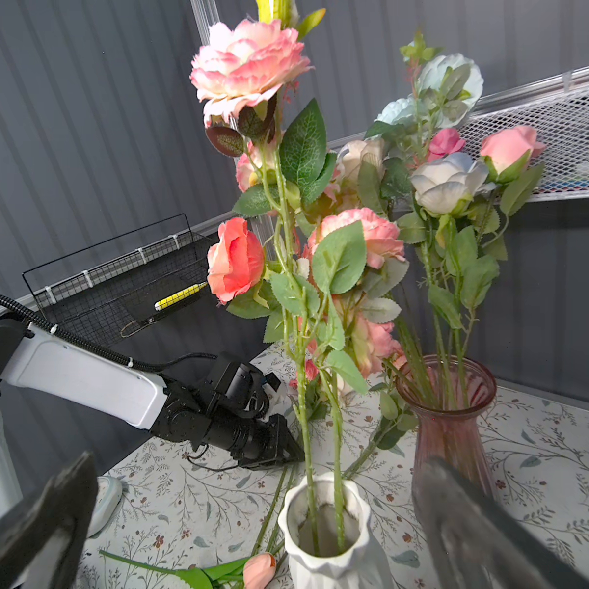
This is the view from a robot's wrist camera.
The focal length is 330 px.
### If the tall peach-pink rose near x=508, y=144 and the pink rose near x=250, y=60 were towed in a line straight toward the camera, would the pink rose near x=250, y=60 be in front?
yes

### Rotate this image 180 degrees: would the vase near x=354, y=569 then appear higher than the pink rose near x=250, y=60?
yes

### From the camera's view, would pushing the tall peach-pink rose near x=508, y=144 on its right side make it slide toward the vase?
yes

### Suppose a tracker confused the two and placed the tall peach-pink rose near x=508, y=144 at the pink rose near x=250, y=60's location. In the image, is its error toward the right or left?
left

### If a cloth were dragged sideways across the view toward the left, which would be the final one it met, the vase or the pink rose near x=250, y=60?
the pink rose

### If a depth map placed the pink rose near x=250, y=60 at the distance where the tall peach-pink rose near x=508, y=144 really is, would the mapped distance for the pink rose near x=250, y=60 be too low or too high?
too high

